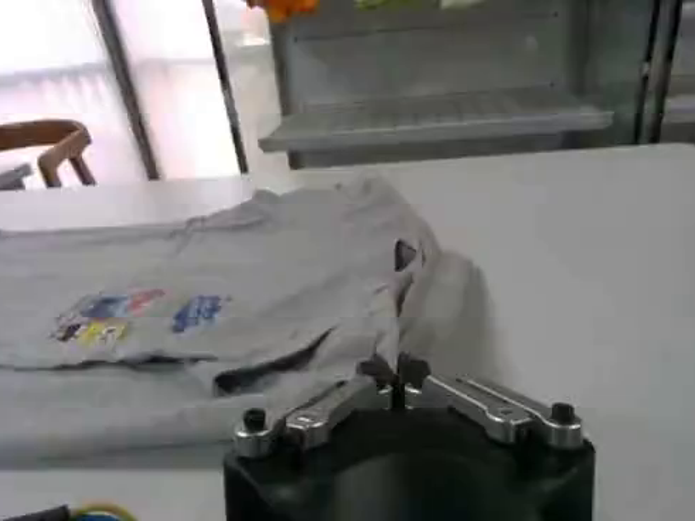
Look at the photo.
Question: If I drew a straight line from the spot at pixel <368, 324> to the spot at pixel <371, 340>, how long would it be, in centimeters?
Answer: 1.7 cm

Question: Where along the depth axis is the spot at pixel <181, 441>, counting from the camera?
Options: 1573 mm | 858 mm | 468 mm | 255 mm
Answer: 255 mm

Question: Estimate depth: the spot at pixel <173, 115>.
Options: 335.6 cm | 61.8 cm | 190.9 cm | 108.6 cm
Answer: 190.9 cm

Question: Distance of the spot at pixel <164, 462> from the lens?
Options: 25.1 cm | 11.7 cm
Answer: 25.1 cm

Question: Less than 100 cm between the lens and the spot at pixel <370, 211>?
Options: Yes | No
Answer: Yes

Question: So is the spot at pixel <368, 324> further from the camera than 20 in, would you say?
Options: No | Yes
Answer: No

